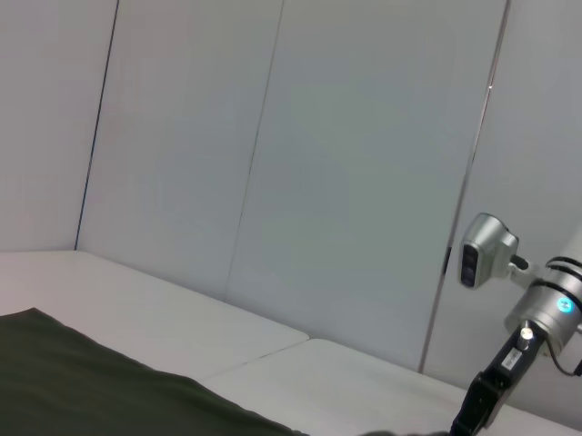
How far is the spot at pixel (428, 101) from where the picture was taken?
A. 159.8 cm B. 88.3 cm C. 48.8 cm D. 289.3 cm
B. 88.3 cm
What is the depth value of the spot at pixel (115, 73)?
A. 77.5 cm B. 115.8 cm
B. 115.8 cm
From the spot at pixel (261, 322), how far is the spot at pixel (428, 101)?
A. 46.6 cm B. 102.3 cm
A. 46.6 cm
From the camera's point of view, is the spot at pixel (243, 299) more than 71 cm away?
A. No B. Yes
B. Yes
